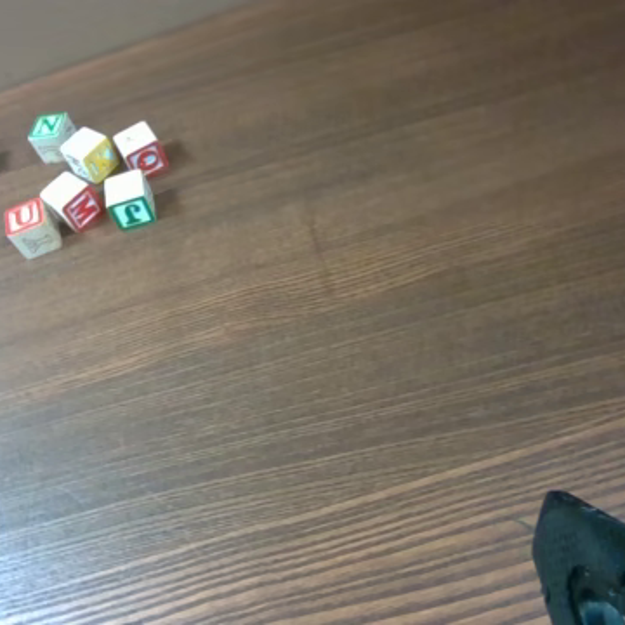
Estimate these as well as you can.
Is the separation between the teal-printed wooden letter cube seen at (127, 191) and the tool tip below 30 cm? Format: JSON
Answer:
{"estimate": false}
